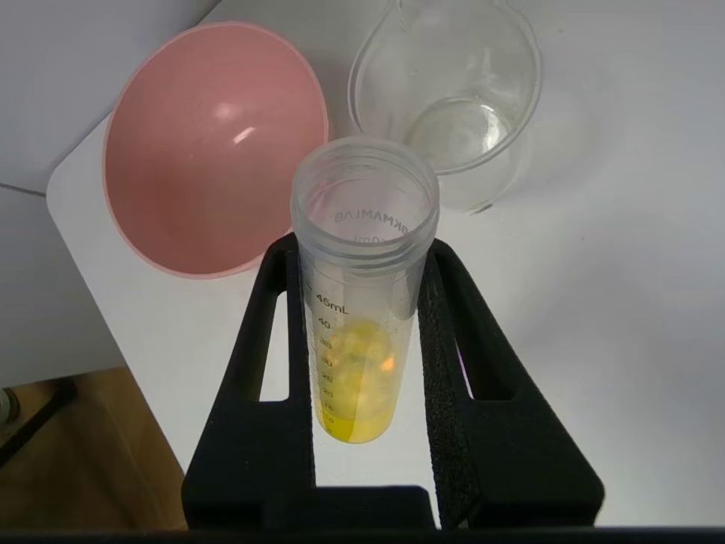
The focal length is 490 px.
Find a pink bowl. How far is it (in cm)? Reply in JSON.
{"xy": [218, 123], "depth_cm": 34.2}
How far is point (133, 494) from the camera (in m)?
1.314
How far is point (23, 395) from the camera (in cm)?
147.1
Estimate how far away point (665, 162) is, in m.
0.271
